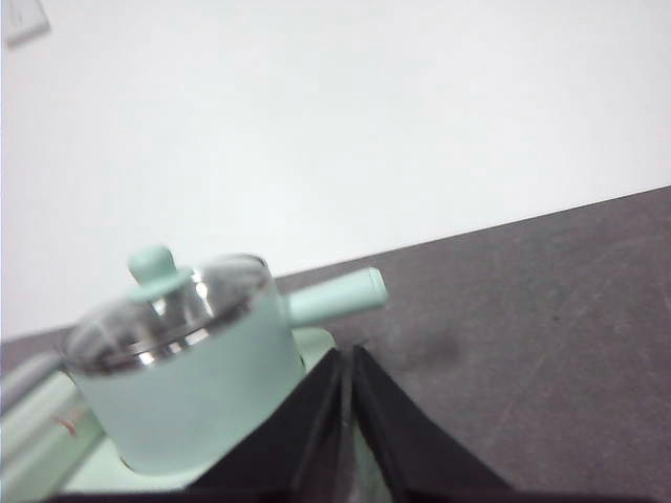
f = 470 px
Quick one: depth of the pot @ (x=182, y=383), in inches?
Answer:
Approx. 11.9 in.
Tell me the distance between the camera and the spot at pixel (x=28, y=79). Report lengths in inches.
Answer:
Approx. 30.1 in.
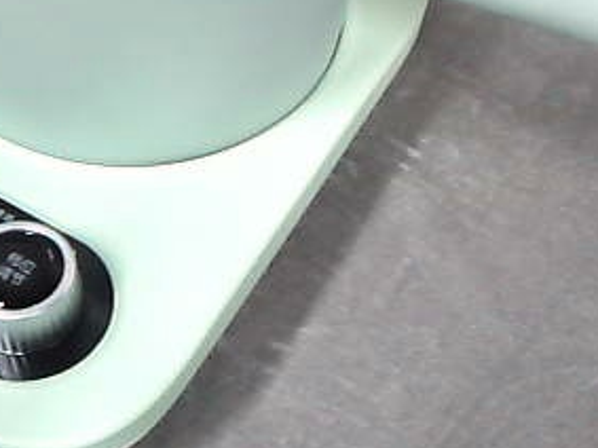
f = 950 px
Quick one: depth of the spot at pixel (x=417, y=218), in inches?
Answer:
Approx. 15.0 in.
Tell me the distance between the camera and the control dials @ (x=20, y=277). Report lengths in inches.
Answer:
Approx. 10.1 in.
